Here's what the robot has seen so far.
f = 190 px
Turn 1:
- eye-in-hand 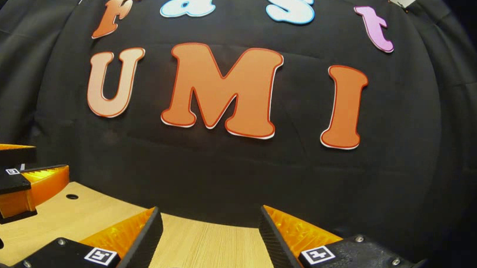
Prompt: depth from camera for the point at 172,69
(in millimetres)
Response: 530 millimeters

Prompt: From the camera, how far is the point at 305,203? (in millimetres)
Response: 547 millimeters

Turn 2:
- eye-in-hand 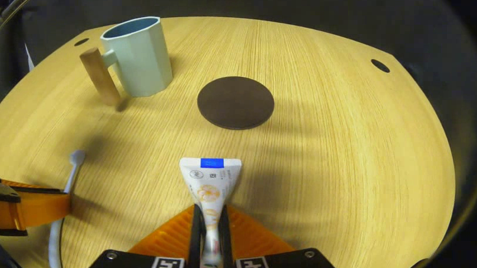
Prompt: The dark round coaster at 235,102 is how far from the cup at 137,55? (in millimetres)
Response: 123 millimeters

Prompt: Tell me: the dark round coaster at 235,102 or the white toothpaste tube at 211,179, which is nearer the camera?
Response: the white toothpaste tube

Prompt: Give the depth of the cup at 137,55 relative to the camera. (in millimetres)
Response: 161 millimeters

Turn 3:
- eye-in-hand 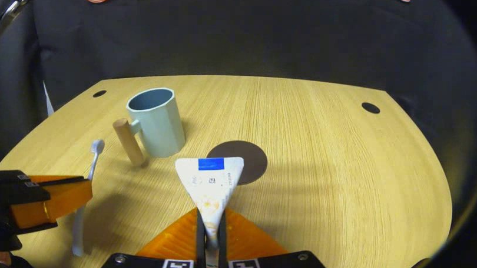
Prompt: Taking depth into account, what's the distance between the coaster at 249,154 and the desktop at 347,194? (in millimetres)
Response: 159 millimeters

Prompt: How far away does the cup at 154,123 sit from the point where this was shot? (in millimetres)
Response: 232 millimeters

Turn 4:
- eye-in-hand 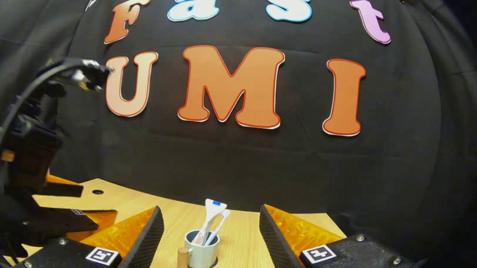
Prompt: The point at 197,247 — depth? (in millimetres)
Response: 305 millimeters

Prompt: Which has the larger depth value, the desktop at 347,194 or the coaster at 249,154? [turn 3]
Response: the coaster

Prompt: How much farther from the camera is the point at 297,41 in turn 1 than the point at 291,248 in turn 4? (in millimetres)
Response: 421 millimeters

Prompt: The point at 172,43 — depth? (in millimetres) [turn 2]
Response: 297 millimeters

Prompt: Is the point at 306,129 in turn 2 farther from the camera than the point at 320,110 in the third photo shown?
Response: no

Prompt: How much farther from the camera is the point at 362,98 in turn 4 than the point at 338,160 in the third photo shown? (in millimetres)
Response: 276 millimeters

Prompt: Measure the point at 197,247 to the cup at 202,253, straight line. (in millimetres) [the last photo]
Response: 24 millimeters

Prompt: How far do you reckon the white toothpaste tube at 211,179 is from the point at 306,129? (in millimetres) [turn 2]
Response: 117 millimeters

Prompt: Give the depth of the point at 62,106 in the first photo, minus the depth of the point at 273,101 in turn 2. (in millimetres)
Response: 319 millimeters

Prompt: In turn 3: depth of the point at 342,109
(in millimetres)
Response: 370 millimeters

